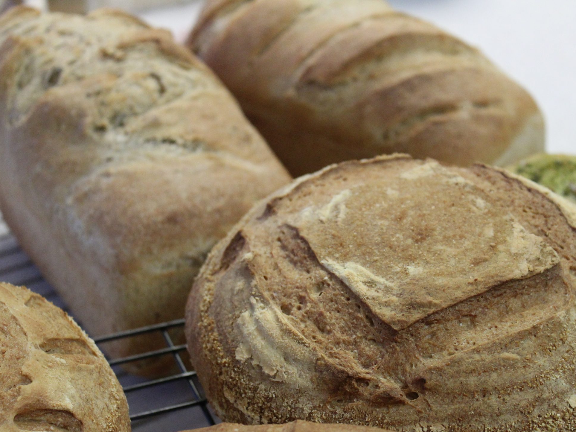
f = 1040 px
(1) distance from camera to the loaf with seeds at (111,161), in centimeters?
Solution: ~57.2 centimeters.
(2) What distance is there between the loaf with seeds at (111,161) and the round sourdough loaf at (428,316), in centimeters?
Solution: ~22.1 centimeters.
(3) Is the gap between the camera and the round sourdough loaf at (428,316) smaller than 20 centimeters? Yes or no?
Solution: No.
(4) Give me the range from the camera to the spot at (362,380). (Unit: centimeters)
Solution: ~43.9 centimeters.
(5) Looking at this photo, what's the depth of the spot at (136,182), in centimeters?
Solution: ~55.8 centimeters.
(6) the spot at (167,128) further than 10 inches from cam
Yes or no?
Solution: Yes.
